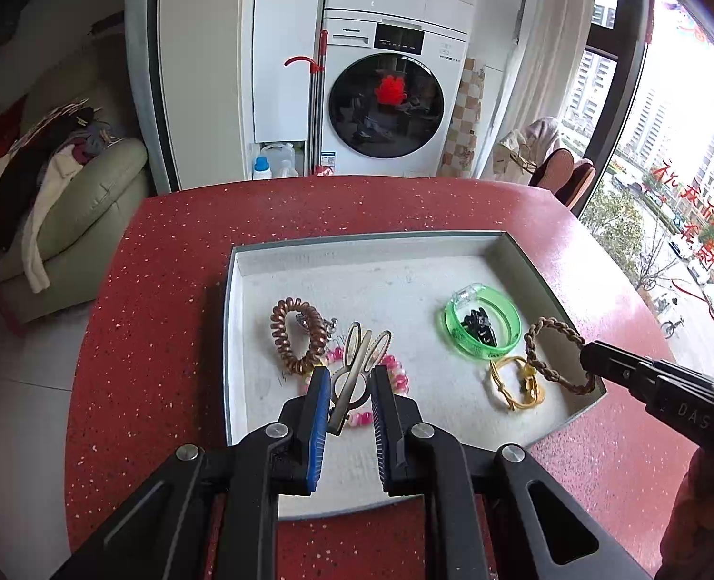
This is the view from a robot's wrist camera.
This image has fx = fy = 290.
(1) What is the depth value of the white washing machine near x=386, y=103? Answer in centimeters.
Solution: 103.9 centimetres
(2) Which is farther from the spot the photo was taken from, the spot at pixel x=417, y=363 or the red speckled counter near x=167, y=279?
Solution: the red speckled counter near x=167, y=279
(3) depth from camera for the spot at pixel x=361, y=165
Answer in centimeters.
Solution: 126.1 centimetres
(4) Estimate depth: the shallow grey tray near x=233, y=307. Answer in centimeters.
Solution: 21.7 centimetres
(5) Say whether the spot at pixel x=491, y=99 sits closer to the lens than the spot at pixel x=542, y=103 does. (yes/no)
Solution: no
(6) Find the depth of the spot at pixel x=304, y=332. Answer in centimeters.
Solution: 22.6 centimetres
(7) i need the depth for the spot at pixel x=336, y=122
Answer in centimeters.
Solution: 108.5 centimetres
(8) what is distance of the spot at pixel x=314, y=132 to the camera
Answer in centimeters.
Solution: 96.7 centimetres
